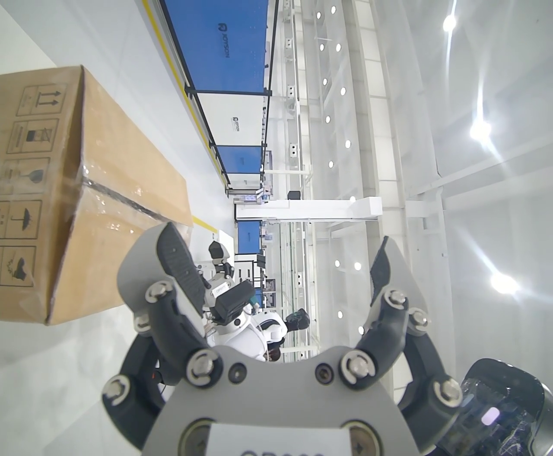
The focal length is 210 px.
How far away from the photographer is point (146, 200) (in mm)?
285

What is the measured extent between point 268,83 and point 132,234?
3152mm

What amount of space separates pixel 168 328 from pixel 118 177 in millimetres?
229

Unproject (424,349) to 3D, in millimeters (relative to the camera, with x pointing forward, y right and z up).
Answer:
(72, 52, -44)

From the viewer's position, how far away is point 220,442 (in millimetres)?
43

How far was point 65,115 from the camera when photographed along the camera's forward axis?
0.554ft

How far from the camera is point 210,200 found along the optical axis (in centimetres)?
418.3

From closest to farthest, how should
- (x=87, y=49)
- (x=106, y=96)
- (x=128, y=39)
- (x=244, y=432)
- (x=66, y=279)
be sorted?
(x=244, y=432) < (x=66, y=279) < (x=106, y=96) < (x=87, y=49) < (x=128, y=39)

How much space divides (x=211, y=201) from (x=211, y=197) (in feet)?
0.295

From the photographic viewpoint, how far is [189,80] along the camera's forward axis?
2568 mm

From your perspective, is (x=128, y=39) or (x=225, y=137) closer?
(x=128, y=39)

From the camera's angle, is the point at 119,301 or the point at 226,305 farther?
the point at 226,305

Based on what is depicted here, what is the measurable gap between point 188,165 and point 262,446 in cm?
330.2

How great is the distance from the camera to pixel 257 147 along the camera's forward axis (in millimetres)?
4213

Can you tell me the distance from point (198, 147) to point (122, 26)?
2.022 m

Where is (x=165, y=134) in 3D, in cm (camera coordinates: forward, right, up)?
(214.8, -124.8, 100.1)

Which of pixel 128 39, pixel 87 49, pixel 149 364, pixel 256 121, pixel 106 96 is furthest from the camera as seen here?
pixel 256 121

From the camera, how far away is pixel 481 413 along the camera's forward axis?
1.039 ft

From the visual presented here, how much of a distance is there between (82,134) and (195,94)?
3336 millimetres

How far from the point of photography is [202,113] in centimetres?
316.6

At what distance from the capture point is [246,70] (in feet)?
8.126

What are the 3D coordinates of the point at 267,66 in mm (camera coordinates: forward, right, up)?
(2473, -182, 1997)

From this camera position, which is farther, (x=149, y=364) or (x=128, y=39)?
(x=128, y=39)
